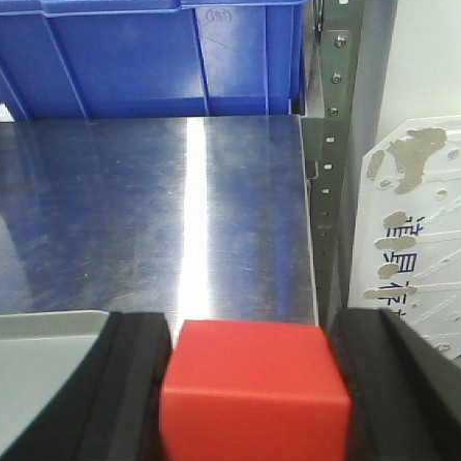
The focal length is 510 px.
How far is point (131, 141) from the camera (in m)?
0.536
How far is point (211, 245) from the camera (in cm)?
42.2
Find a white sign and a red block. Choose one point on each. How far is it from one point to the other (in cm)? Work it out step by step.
White sign: pixel (456, 225), depth ~ 94.3 cm
Red block: pixel (251, 395), depth ~ 8.6 cm
Gap across the image ~ 37.8 cm
Depth gap = 94.3 - 8.6 = 85.7 cm
Straight-line distance = sqrt(gap across the image**2 + depth gap**2) = sqrt(37.8**2 + 85.7**2) = 93.7 cm
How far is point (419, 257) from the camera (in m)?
0.990
